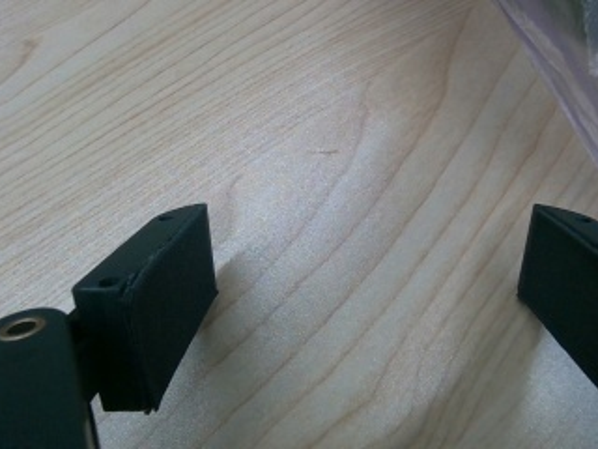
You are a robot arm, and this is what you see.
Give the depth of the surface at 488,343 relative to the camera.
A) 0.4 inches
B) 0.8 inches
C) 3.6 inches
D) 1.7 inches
C)
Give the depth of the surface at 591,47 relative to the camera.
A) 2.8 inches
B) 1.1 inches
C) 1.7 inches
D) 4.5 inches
D)
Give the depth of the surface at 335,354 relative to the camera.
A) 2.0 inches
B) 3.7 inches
B)
